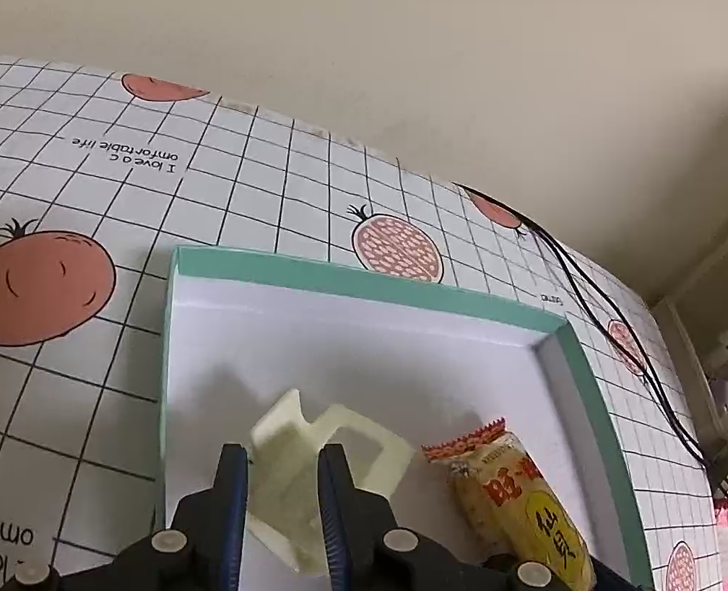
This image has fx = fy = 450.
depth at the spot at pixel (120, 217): 18.9 cm.
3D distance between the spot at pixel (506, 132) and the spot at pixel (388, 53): 13.6 cm.
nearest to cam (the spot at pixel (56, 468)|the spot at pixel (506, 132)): The spot at pixel (56, 468).
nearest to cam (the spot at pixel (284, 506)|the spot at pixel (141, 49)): The spot at pixel (284, 506).
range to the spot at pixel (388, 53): 34.4 cm.
